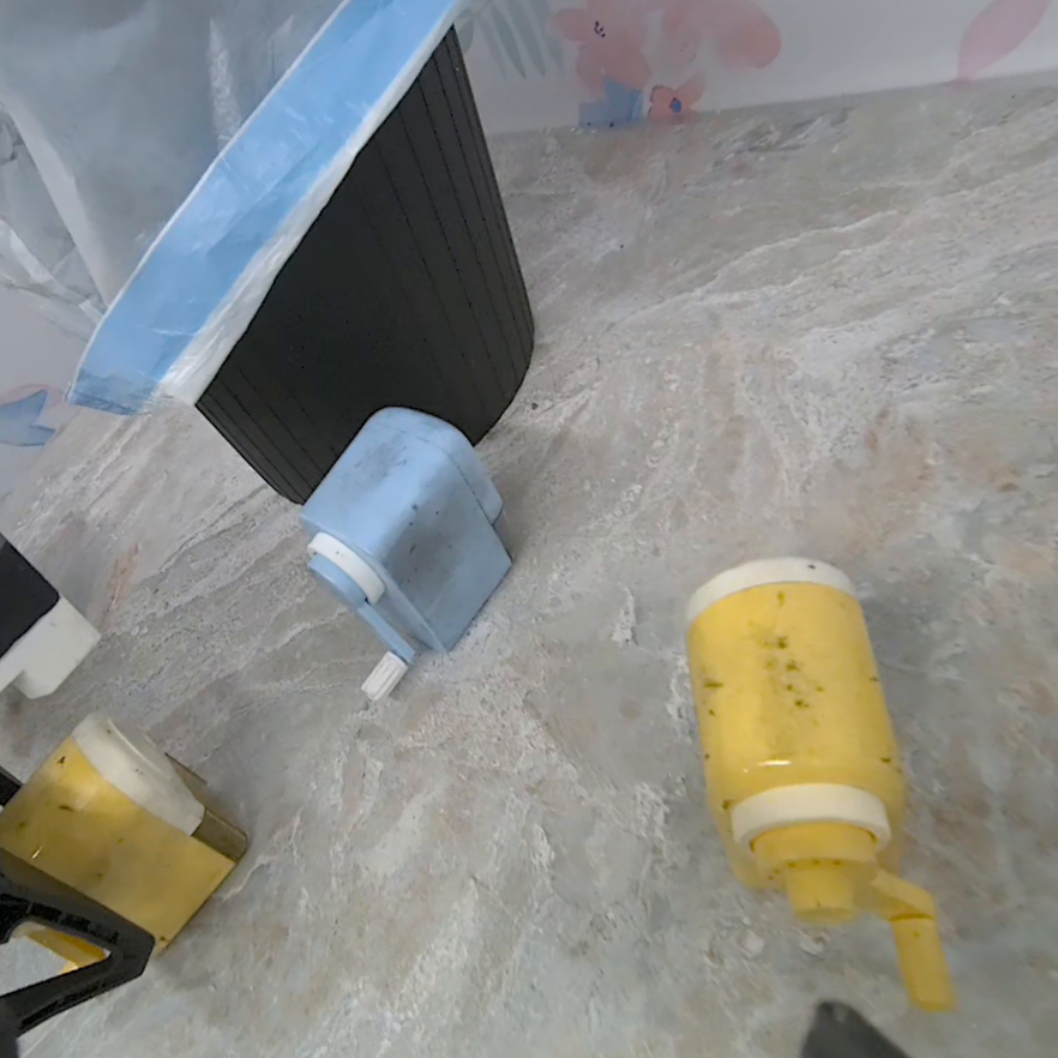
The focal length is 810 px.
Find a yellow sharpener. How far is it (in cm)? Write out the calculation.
Location: (115, 822)
Endpoints: (36, 770), (207, 897)
Size in the image = √((207 - 36)² + (897 - 770)²) = 213 px
Real size ≈ 8.4 cm
Depth = focal length × real size / size in the image = 810 × 8.4 / 213 = 31.9 cm
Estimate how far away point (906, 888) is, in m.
0.208
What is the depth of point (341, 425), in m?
0.387
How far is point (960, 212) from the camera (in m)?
0.371
